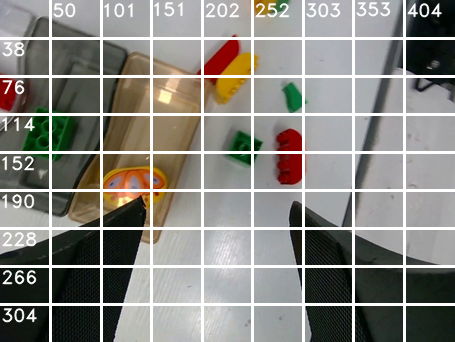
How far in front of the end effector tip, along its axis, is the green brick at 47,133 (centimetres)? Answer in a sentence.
The green brick at 47,133 is 12.3 centimeters ahead.

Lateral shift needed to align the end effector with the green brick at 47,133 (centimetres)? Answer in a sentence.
That's 17.6 centimeters to the left.

